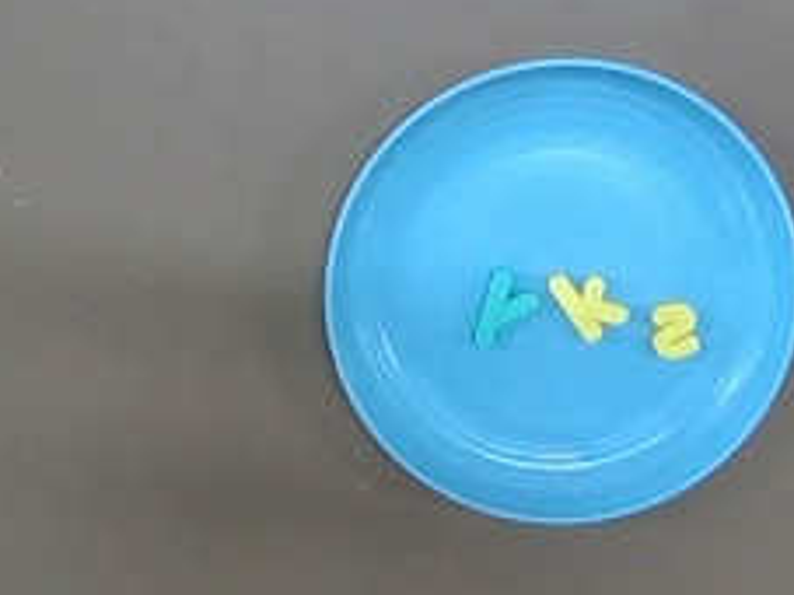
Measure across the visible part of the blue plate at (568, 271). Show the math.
Actual size: about 19.5 cm
Opposite edges: (564, 61), (564, 523)
Size in pixels = 523 - 61 = 462 px
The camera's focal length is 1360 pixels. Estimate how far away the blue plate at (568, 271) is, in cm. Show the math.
Distance = focal length * actual size / size in pixels = 1360 * 19.5 / 462 = 57.4 cm
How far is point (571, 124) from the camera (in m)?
0.57
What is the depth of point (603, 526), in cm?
60.7
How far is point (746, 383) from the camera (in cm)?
57.4
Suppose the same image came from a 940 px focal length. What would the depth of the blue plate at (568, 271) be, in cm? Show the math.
Distance = focal length * actual size / size in pixels = 940 * 19.5 / 462 = 39.7 cm
